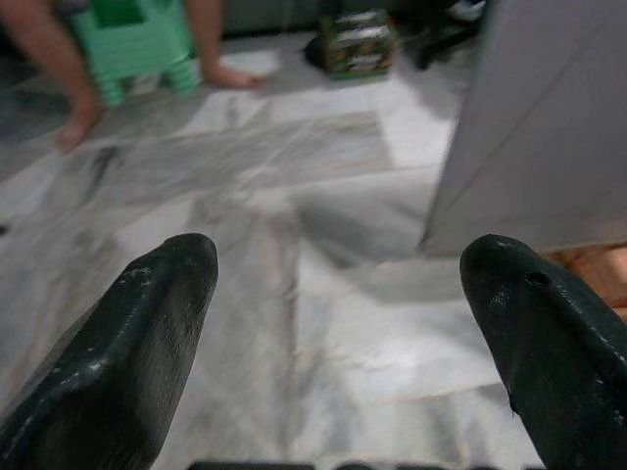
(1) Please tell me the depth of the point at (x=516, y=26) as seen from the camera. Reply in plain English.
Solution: The point at (x=516, y=26) sits 368 millimetres from the camera.
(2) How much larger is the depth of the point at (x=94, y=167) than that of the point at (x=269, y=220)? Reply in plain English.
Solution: The point at (x=94, y=167) is more remote from the camera than the point at (x=269, y=220) by 182 millimetres.
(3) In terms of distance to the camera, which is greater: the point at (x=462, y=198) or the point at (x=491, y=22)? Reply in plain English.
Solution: In terms of distance to the camera, between the point at (x=462, y=198) and the point at (x=491, y=22) the larger belongs to the point at (x=462, y=198).
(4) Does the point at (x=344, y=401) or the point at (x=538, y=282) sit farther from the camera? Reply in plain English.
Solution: Checking the point at (x=344, y=401) against the point at (x=538, y=282), the farther from the camera turns out to be the point at (x=344, y=401).
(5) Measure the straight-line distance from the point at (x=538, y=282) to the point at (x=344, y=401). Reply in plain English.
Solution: A string stretched from the point at (x=538, y=282) to the point at (x=344, y=401) would measure 738 millimetres.
